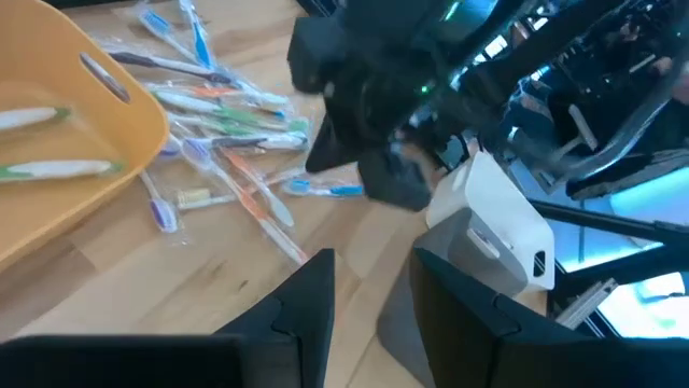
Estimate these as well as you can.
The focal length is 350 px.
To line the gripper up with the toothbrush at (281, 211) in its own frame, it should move 8.0 centimeters left and 8.5 centimeters down.
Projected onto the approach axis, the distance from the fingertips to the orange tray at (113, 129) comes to 18.2 centimeters.
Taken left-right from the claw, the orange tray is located 19.8 centimeters left.
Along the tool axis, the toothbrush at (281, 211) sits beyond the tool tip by 24.6 centimeters.
